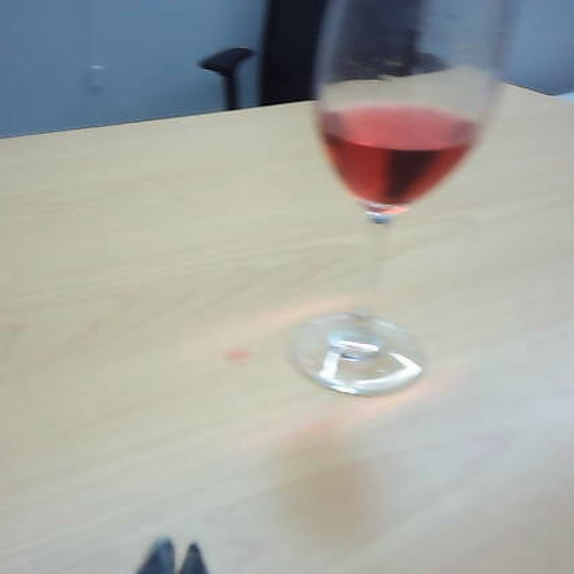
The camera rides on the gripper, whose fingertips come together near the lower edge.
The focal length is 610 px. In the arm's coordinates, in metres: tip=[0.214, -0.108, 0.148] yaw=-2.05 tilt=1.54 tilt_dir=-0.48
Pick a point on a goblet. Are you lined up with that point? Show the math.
Goblet: at (387, 201)
Spot straight below the gripper: below the picture
Gap right in the picture ≈ 0.074 m
Gap up in the picture ≈ 0.203 m
Picture right, in the arm's axes = (cos(yaw), sin(yaw)) = (cos(-2.05), sin(-2.05)) = (-0.461, -0.887)
Picture up, in the arm's axes = (-sin(yaw), cos(yaw)) = (0.887, -0.461)
Move = gap right × picture right + gap up × picture up = 0.074 × (-0.461, -0.887) + 0.203 × (0.887, -0.461) = (0.146, -0.159) m
New position = tip + move = (0.214, -0.108) + (0.146, -0.159) = (0.360, -0.267) m
Length of the move = √(0.146² + (-0.159)²) = 0.216 m
Lined up (within 0.02 m)? 0.216 ≥ 0.02, so no
